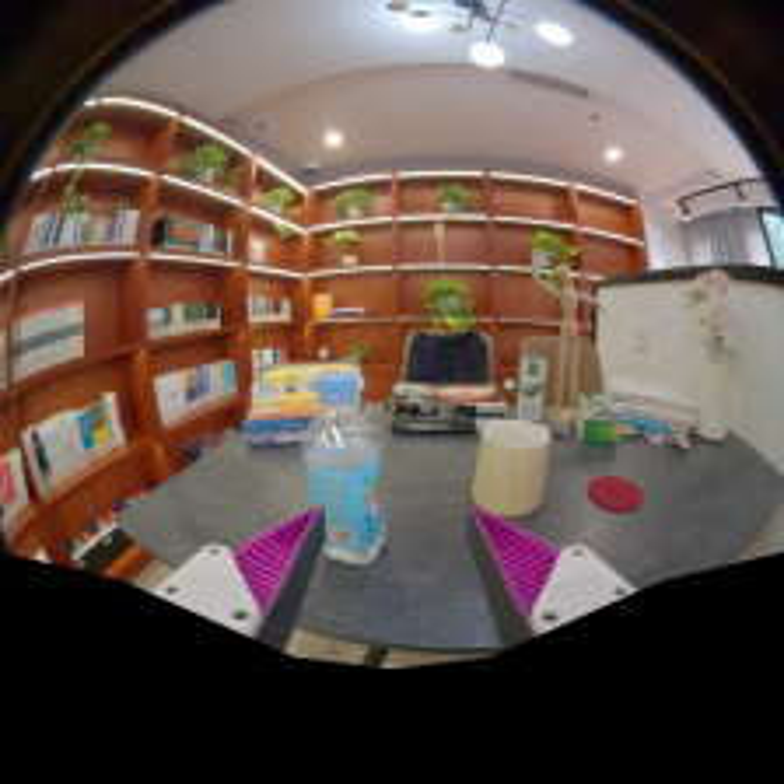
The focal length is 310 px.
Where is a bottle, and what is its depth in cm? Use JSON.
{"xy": [341, 446], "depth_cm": 21.0}
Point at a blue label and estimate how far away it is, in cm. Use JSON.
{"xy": [348, 498], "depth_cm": 21.5}
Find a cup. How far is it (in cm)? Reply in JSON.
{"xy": [509, 477], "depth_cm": 28.6}
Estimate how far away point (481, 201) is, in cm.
220.0
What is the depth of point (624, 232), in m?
1.951
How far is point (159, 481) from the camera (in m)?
1.200
